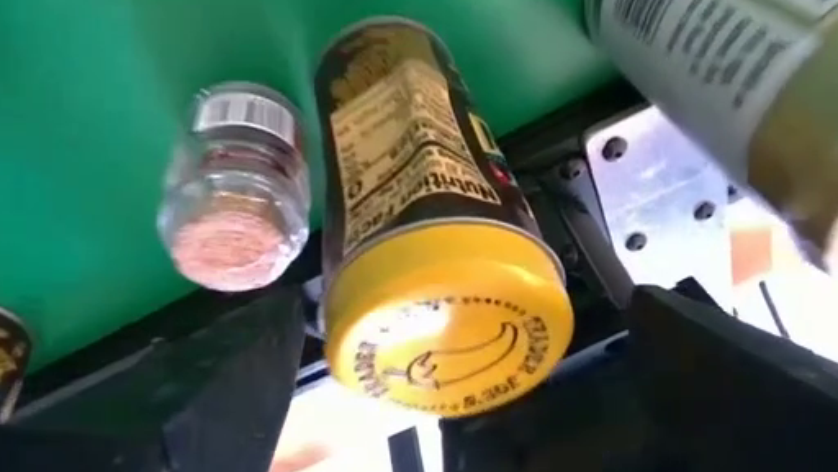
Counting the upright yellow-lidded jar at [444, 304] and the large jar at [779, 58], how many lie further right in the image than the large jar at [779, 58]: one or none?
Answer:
none
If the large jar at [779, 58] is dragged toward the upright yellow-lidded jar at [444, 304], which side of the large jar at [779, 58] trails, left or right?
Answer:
right
